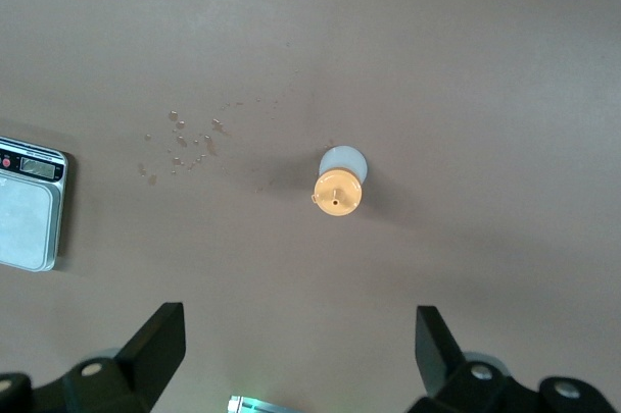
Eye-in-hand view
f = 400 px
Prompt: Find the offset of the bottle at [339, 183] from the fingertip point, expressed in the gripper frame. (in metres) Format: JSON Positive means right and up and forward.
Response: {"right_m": 0.025, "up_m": 0.014, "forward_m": 0.276}

